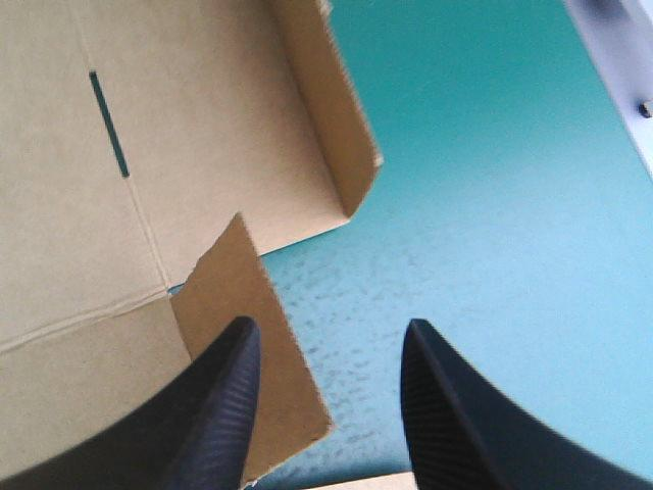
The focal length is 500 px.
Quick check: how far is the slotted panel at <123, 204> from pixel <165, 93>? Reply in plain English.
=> A straight line from the slotted panel at <123, 204> to pixel <165, 93> would be 6.6 centimeters long.
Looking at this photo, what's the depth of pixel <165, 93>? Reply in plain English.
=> Seen from the camera, pixel <165, 93> lies at a depth of 27.3 centimeters.
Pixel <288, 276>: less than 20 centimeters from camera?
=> no
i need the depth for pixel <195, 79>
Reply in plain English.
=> Along the camera's viewing axis, pixel <195, 79> is 28.1 centimeters out.
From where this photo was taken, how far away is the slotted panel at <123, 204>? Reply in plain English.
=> The camera depth at the slotted panel at <123, 204> is 25.2 centimeters.
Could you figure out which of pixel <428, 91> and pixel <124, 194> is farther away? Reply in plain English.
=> Of pixel <428, 91> and pixel <124, 194>, the one sitting further away is pixel <428, 91>.
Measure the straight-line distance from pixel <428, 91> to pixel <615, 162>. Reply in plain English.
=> The straight-line distance between pixel <428, 91> and pixel <615, 162> is 15.8 centimeters.
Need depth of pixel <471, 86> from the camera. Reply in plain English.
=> The estimated depth of pixel <471, 86> from the camera is 34.9 centimeters.
